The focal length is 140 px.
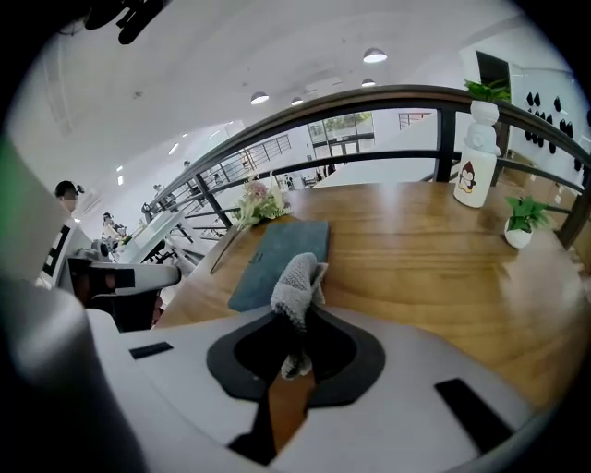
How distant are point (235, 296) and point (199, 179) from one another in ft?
3.35

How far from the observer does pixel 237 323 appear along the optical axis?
0.216 feet

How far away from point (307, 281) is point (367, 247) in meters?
0.16

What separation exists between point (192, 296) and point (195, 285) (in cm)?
3.2

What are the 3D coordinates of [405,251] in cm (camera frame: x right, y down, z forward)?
(17.4, 2.8, 19.2)

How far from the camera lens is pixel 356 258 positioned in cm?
21.6

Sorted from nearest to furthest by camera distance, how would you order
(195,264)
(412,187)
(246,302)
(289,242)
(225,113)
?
(246,302)
(289,242)
(412,187)
(195,264)
(225,113)

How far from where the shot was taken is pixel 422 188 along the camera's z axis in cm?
29.0

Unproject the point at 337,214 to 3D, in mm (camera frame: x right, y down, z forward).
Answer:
(91, -45, 315)

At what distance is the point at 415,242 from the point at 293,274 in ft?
0.73

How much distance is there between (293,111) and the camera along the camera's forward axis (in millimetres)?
403

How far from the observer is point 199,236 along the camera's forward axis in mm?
1231

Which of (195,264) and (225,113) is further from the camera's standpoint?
(225,113)

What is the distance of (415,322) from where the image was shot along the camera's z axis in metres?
0.12

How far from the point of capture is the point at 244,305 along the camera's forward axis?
0.628 ft

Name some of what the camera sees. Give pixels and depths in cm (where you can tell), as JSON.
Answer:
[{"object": "white bottle", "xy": [474, 166]}, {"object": "notebook", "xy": [283, 259], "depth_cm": 24.0}, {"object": "small potted plant", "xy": [523, 217]}, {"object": "cloth", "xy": [298, 283], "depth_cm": 10.3}]

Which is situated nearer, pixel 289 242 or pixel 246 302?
pixel 246 302

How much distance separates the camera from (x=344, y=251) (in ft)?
0.77
